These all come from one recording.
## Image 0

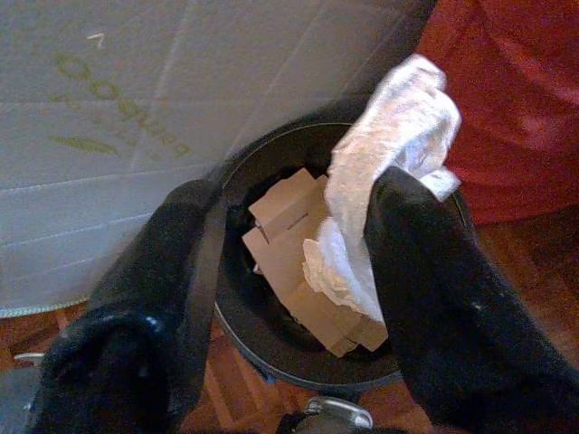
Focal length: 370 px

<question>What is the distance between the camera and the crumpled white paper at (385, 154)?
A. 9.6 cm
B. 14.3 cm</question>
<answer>A</answer>
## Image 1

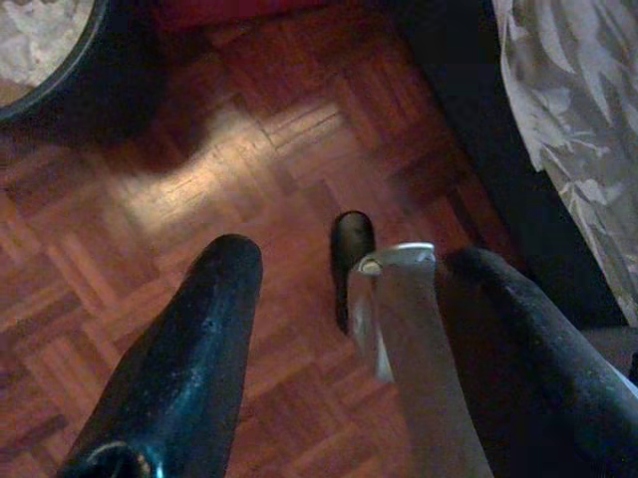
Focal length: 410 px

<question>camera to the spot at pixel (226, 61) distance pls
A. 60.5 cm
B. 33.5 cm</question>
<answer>A</answer>
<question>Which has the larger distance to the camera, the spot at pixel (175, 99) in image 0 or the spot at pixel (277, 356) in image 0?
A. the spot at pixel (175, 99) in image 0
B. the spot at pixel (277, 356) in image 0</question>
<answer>B</answer>
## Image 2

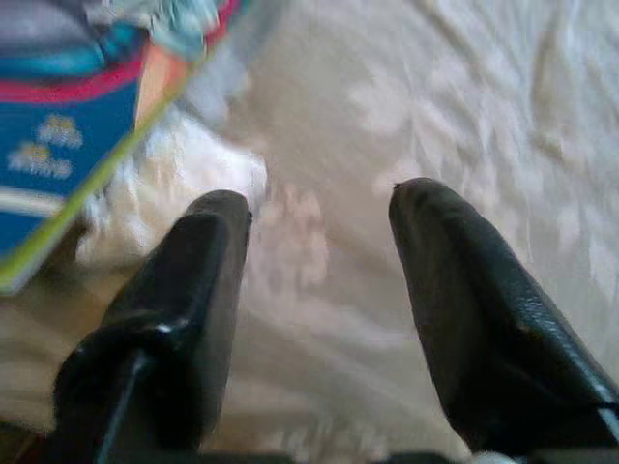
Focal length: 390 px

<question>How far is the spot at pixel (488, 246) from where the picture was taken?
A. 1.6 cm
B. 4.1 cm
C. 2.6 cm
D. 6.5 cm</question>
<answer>D</answer>
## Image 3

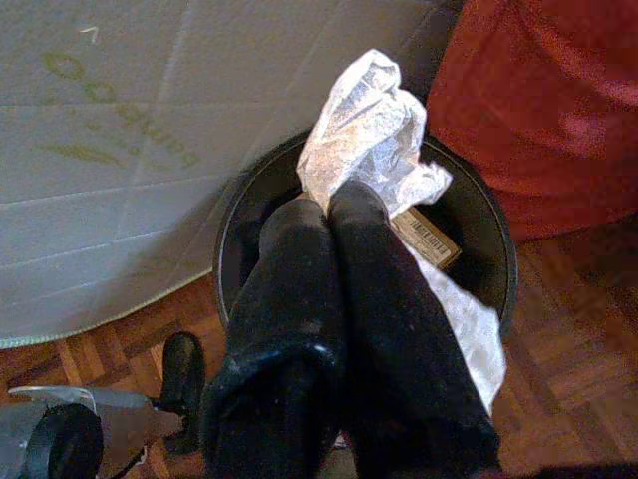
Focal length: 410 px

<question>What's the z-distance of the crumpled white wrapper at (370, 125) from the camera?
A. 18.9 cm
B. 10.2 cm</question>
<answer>B</answer>
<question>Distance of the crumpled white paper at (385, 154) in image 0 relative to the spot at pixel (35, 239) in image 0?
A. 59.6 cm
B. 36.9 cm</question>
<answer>B</answer>
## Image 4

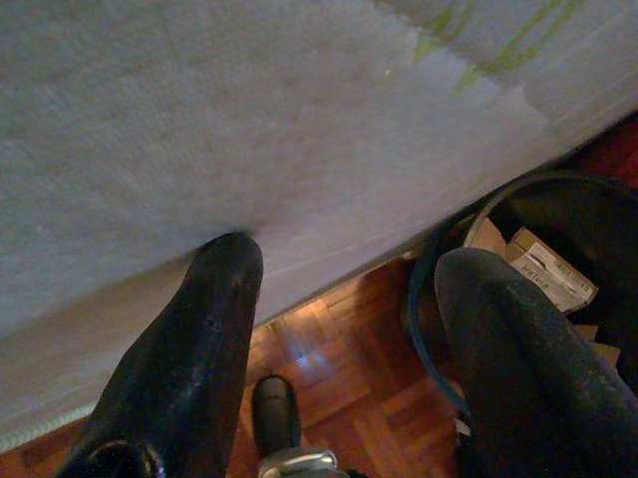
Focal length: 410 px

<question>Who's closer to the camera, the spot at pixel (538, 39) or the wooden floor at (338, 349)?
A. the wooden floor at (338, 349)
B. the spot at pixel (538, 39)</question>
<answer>B</answer>
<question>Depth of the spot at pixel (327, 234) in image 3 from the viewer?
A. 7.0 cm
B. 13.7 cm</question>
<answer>A</answer>
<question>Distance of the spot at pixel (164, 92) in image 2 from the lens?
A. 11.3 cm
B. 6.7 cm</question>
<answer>A</answer>
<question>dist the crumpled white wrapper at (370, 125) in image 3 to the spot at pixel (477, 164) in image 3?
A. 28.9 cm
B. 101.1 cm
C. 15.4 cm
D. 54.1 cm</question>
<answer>A</answer>
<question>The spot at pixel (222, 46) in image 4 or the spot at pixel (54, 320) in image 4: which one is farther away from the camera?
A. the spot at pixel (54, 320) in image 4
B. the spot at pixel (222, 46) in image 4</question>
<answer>A</answer>
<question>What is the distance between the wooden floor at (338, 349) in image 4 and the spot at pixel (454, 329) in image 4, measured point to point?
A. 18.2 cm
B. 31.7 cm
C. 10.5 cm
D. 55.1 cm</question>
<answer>D</answer>
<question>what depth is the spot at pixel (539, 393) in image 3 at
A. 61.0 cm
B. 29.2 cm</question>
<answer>A</answer>
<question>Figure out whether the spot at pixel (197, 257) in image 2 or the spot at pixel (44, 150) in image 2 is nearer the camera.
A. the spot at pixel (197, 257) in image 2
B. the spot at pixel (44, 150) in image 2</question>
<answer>A</answer>
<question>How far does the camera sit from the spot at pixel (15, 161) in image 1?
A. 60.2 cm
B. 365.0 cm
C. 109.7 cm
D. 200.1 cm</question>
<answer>A</answer>
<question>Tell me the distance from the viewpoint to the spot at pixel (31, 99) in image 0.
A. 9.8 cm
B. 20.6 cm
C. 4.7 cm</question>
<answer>B</answer>
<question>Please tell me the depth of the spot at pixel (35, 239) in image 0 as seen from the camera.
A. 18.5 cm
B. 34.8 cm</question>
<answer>B</answer>
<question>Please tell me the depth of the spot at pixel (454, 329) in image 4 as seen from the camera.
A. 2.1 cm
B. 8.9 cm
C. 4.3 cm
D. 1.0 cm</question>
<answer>B</answer>
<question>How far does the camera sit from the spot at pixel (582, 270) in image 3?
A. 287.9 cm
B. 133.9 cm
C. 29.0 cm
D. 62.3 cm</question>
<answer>D</answer>
